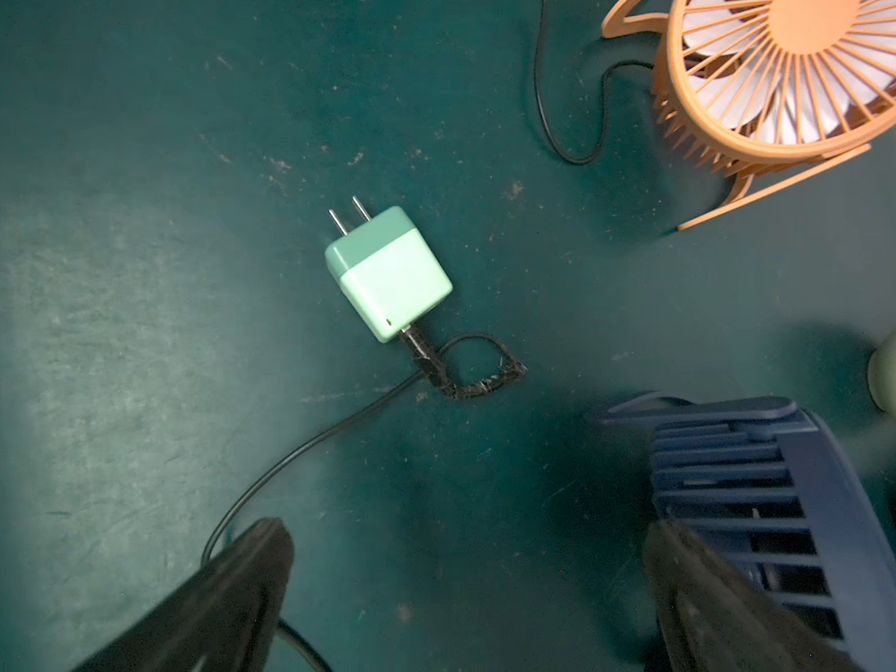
The horizontal offset in the image from the tool tip to the navy fan at column 755, row 494 is 11.0cm to the right.
Along where the gripper points, the separation between its tips and the navy fan at column 755, row 494 is 4.3cm.
